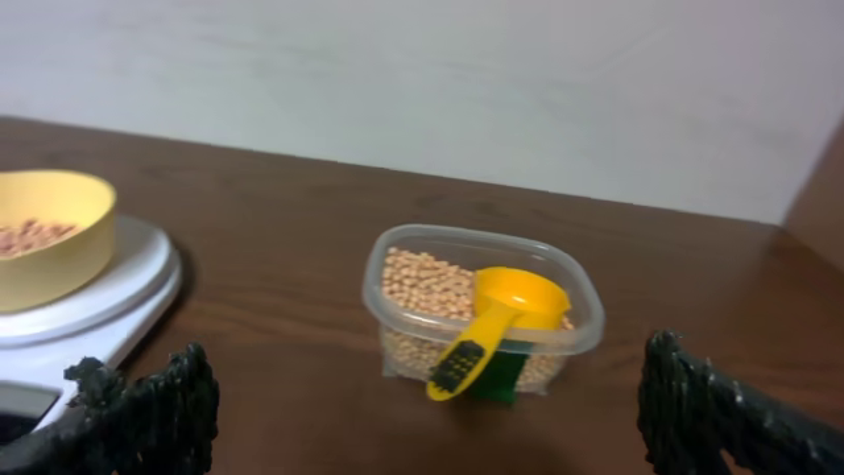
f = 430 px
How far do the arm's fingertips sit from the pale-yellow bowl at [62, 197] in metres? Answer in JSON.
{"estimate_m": 0.356}
